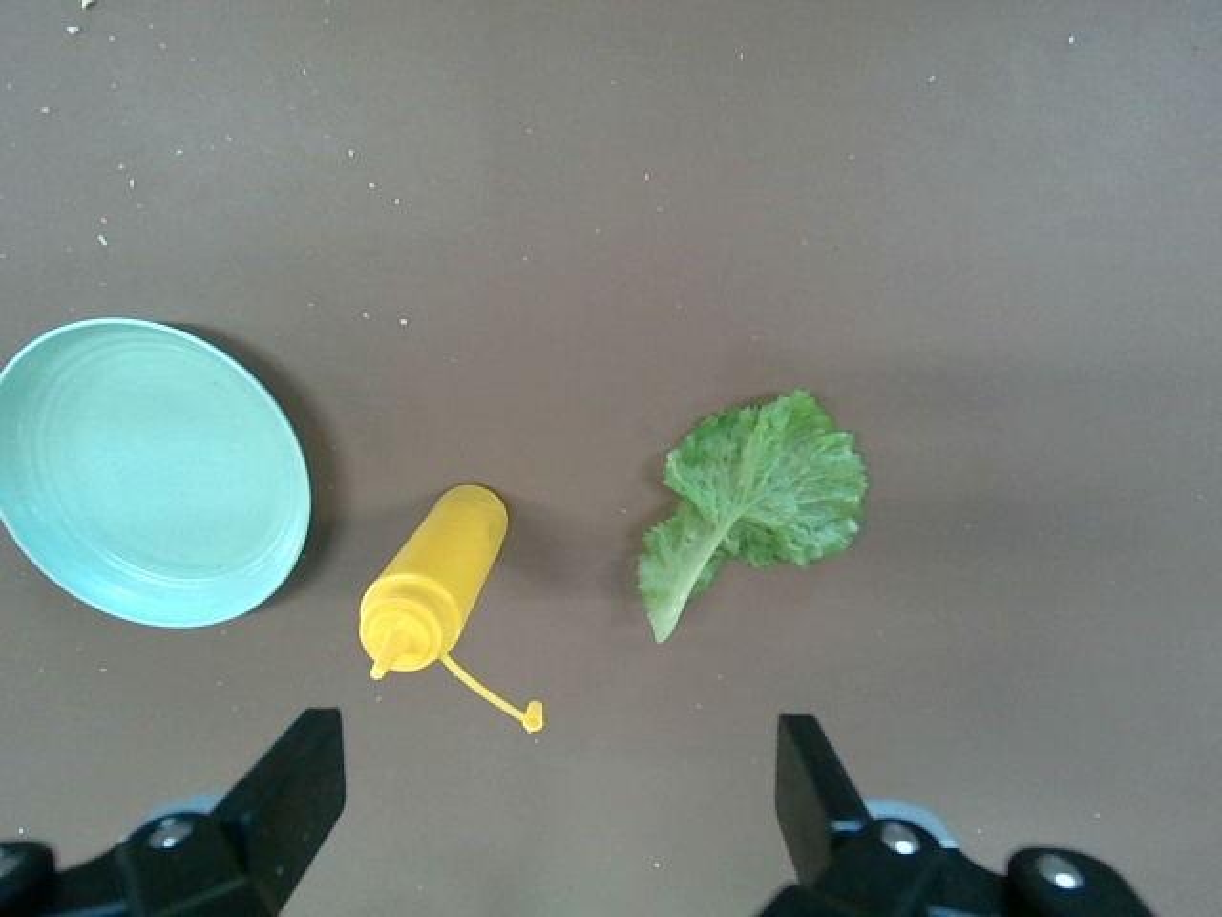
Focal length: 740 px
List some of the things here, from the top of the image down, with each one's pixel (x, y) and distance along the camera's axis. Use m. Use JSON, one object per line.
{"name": "turquoise plate", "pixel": [144, 469], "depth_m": 0.465}
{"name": "green lettuce leaf", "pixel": [776, 482], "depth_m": 0.446}
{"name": "yellow squeeze bottle", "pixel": [419, 608], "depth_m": 0.327}

